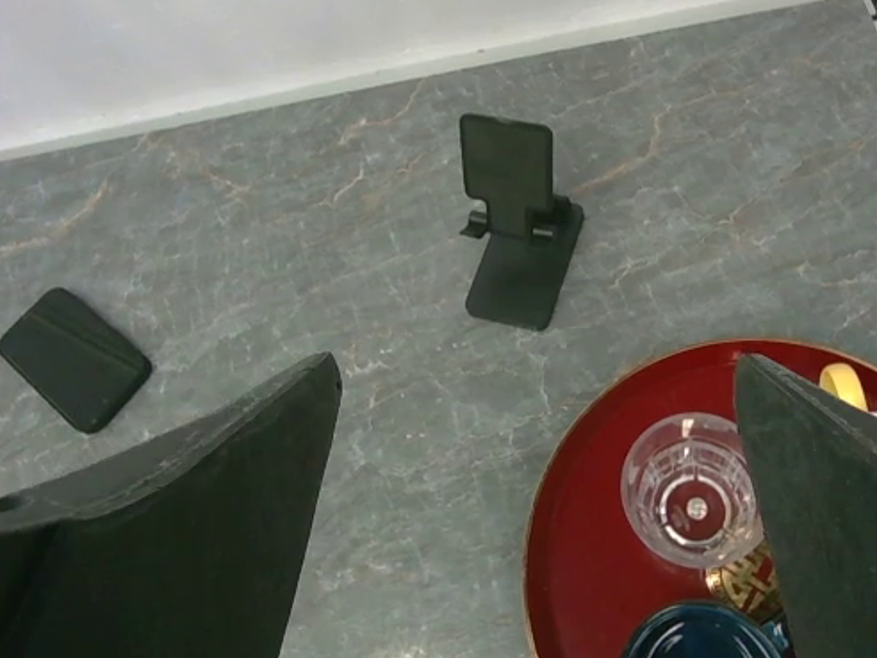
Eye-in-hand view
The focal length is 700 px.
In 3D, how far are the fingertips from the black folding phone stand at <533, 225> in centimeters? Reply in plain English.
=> Straight-line range from the fingertips to the black folding phone stand at <533, 225>: 37.1 cm.
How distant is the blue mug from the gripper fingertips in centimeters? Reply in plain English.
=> From the fingertips, the distance to the blue mug comes to 28.9 cm.
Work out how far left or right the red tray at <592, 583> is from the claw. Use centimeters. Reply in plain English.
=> Centering the tool tip on the red tray calls for a sideways translation of 3.4 cm right.
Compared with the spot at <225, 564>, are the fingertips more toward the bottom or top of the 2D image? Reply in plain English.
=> The fingertips are closer to the top edge than the spot at <225, 564>.
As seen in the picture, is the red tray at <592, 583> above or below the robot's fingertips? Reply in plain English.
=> The red tray at <592, 583> appears below the robot's fingertips in the picture.
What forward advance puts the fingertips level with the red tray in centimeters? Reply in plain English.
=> Measured along the approach axis, the fingertips are short of the red tray by 5.8 cm.
